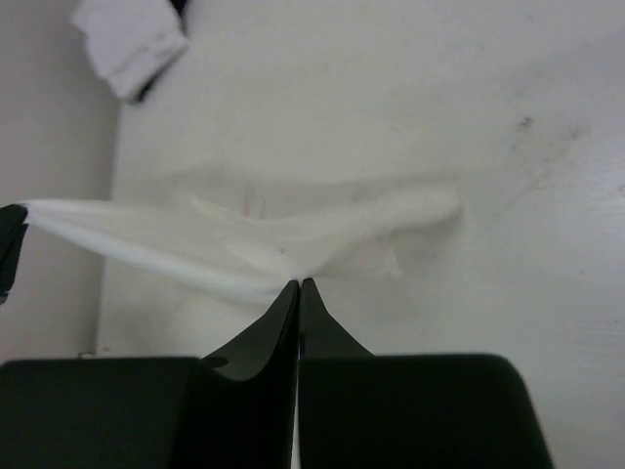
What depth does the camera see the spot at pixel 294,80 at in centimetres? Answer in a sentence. It's roughly 42.2 cm from the lens.
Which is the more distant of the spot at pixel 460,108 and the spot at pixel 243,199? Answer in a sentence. The farther one is the spot at pixel 243,199.
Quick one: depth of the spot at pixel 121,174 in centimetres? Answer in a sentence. The spot at pixel 121,174 sits about 69.1 cm away.
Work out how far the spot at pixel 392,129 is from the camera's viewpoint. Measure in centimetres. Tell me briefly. 33.5 cm.
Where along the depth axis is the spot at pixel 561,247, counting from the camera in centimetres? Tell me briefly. Roughly 24.4 cm.
